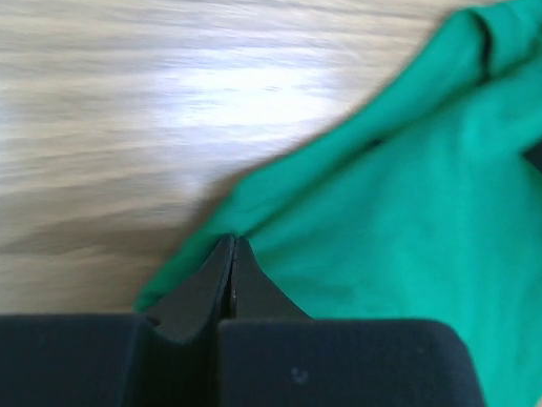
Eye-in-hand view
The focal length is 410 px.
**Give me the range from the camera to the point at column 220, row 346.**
32 mm

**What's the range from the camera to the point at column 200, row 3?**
132 mm

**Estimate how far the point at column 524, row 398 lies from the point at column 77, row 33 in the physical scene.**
293 mm

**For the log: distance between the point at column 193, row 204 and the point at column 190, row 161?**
16 mm

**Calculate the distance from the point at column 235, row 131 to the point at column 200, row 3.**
44 mm

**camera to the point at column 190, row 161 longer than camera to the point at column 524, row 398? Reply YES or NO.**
NO

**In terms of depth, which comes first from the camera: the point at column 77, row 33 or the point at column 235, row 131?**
the point at column 77, row 33

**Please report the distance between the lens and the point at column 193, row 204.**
148 mm

